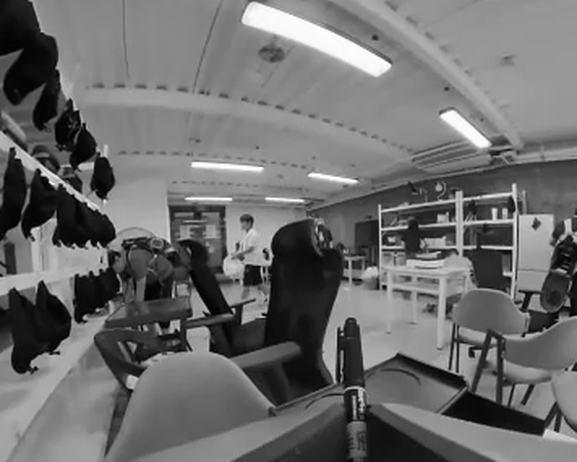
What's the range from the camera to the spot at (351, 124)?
Roughly 11.6 ft
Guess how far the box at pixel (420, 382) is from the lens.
Roughly 0.9 ft
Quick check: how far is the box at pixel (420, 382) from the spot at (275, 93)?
Roughly 10.5 ft
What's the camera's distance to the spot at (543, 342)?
Roughly 1.8 ft
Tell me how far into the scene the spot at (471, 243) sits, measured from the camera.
Roughly 10.9 ft
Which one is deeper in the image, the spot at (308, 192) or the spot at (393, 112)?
The spot at (308, 192)
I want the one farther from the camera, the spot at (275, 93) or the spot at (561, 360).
The spot at (275, 93)
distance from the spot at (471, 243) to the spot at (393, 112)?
Roughly 7.9 ft
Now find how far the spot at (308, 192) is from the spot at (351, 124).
Roughly 6.5 ft
